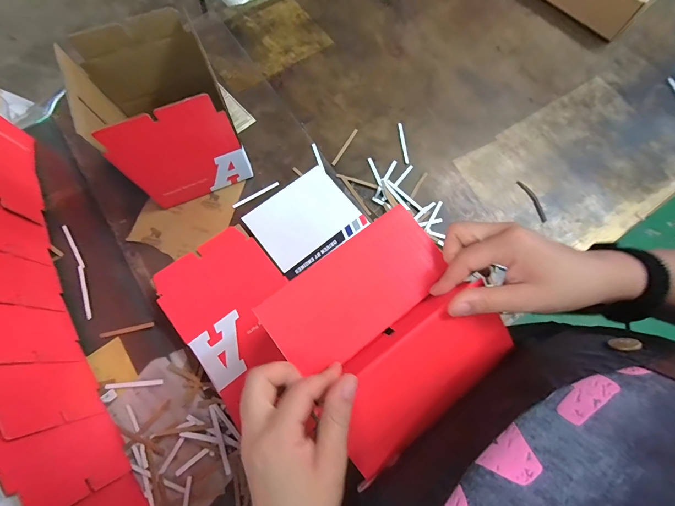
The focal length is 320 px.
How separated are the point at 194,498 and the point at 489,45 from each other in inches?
39.71

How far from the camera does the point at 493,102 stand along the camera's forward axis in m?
0.667

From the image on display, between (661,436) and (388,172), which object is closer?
(661,436)

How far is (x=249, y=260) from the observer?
51.7 cm

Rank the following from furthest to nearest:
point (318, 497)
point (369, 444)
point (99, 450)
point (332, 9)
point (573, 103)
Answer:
point (332, 9) → point (573, 103) → point (99, 450) → point (369, 444) → point (318, 497)

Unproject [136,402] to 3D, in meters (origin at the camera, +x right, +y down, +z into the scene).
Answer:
(-0.303, 0.226, 0.481)

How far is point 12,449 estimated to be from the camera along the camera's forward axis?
1.083 feet

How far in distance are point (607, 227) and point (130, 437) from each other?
85.5cm

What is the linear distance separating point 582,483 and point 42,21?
263.7cm

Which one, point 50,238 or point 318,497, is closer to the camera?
point 318,497

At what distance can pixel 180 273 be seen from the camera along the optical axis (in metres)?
0.499

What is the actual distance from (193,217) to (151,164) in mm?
128

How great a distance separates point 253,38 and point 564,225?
743mm

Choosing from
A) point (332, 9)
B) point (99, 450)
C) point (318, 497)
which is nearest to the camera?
point (318, 497)

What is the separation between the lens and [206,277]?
0.500m

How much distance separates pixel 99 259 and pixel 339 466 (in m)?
0.543

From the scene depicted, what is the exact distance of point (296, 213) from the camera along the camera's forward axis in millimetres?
551

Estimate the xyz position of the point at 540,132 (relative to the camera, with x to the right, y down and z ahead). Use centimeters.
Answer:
(40.1, -23.8, 62.9)

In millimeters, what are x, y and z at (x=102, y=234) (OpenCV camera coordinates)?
(-414, -33, 561)

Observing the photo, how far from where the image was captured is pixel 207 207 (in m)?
0.587

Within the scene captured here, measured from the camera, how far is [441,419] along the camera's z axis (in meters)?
0.268

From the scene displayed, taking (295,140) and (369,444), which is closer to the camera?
(369,444)

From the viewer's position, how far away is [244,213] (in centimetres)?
57.7
